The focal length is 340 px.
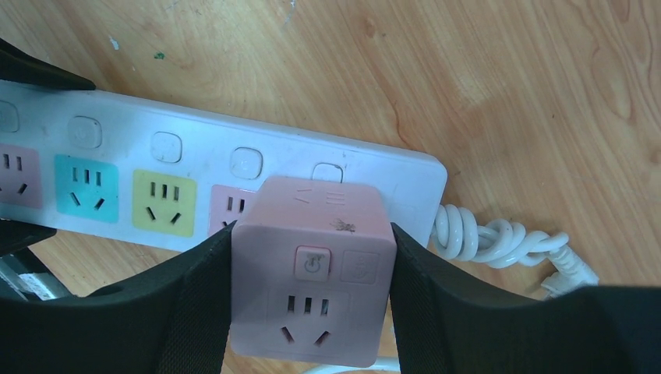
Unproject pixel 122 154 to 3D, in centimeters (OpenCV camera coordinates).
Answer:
(-10.5, -1.6, 17.0)

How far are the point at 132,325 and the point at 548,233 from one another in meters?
0.230

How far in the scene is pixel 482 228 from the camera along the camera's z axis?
0.194 metres

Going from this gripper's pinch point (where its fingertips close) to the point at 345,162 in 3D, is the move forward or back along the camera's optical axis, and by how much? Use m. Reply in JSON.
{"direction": "forward", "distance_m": 0.020}

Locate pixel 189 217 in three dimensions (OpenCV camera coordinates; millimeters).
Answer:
(-73, 17, 178)

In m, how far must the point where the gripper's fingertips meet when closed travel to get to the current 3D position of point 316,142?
0.045

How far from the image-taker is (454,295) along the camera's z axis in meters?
0.069

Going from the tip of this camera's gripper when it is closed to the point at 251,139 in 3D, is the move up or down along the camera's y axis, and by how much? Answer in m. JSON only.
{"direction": "up", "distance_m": 0.042}

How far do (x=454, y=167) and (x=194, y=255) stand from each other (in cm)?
15.5

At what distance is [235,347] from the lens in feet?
0.416

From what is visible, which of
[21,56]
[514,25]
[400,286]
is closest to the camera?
[400,286]

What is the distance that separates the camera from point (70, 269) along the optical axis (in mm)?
227

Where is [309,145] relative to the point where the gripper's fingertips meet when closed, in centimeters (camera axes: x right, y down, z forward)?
(-0.3, -3.9, 1.8)

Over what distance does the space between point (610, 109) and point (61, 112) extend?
293mm

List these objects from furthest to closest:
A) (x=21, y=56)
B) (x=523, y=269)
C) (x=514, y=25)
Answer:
(x=523, y=269) → (x=514, y=25) → (x=21, y=56)

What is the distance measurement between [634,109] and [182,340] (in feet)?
0.811

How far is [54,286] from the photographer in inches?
9.21

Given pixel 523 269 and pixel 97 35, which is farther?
pixel 523 269

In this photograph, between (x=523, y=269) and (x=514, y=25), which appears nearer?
(x=514, y=25)

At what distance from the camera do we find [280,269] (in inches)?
4.70

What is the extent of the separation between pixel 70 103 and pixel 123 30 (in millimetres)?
50

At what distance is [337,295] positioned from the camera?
12.1 centimetres

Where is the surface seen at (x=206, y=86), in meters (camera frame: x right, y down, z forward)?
(-0.068, -0.056, 0.190)

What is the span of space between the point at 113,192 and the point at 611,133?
0.279m

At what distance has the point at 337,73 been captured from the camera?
0.186 meters

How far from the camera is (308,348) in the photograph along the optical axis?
4.96 inches

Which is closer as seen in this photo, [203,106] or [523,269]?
[203,106]
